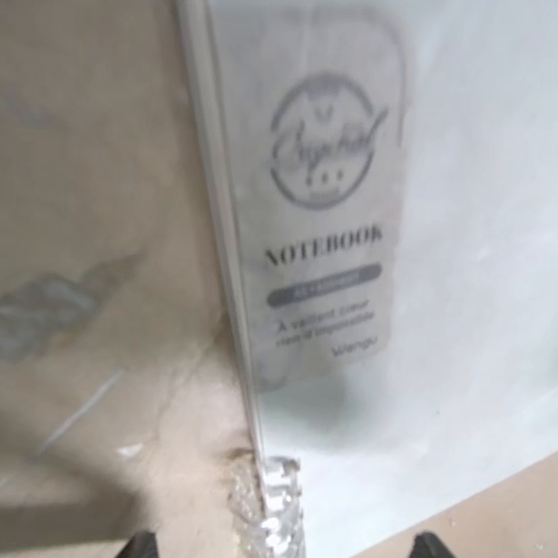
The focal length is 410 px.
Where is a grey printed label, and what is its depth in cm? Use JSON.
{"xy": [310, 68], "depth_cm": 5.9}
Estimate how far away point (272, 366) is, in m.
0.082
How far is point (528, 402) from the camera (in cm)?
13.8
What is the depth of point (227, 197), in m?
0.063
